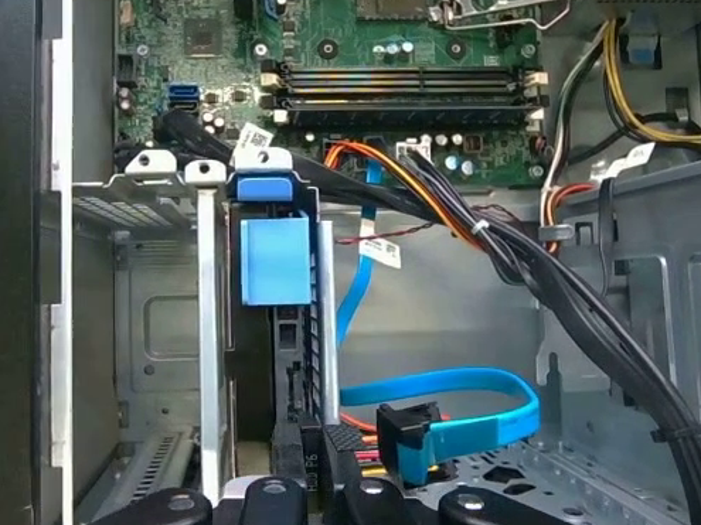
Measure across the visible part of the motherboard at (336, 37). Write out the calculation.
Physical size ≈ 24.3 cm
Endpoints: (118, 37), (537, 37)
Size in the image = 537 − 118 = 419 px
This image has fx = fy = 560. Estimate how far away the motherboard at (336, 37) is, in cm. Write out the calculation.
Distance from the camera = focal length × physical size / size in the image = 560 × 24.3 / 419 = 32.5 cm
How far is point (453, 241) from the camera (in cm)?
33.8
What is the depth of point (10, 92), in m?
0.154
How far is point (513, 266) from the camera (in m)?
0.259
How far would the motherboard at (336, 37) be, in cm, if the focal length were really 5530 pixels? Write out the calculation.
Distance from the camera = focal length × physical size / size in the image = 5530 × 24.3 / 419 = 320.7 cm
